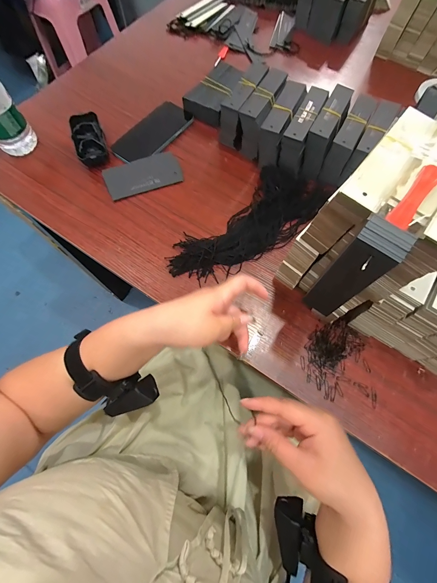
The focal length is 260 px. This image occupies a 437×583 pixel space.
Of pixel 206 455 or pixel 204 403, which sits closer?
pixel 206 455

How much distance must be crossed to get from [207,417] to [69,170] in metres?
0.491

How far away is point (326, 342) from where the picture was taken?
1.205 feet

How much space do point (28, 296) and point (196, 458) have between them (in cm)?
114.3

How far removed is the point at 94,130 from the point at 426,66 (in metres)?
0.704

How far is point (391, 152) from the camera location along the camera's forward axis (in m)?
0.218

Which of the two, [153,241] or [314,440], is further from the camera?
[153,241]

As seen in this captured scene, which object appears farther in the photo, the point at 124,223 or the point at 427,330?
the point at 124,223

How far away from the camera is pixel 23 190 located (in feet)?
1.464

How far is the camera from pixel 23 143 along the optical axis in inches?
18.14

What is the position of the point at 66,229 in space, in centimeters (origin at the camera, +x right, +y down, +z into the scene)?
(-24.9, -10.1, 43.1)

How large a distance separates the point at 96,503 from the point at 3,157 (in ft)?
1.846

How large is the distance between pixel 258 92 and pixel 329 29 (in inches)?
13.38

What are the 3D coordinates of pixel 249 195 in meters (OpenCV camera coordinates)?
(0.054, -0.170, 0.464)

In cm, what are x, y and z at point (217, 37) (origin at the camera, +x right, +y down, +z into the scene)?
(-0.3, -58.7, 60.8)

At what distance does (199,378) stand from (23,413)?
0.273m

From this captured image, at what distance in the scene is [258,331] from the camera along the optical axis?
1.221 feet

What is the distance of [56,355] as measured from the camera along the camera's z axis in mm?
318

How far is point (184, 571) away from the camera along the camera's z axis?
19.1 cm

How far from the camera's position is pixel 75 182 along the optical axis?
457mm

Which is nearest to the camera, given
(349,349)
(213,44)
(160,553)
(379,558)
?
(160,553)

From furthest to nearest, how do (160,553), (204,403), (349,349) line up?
1. (204,403)
2. (349,349)
3. (160,553)

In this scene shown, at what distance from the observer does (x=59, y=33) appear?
116.8 centimetres
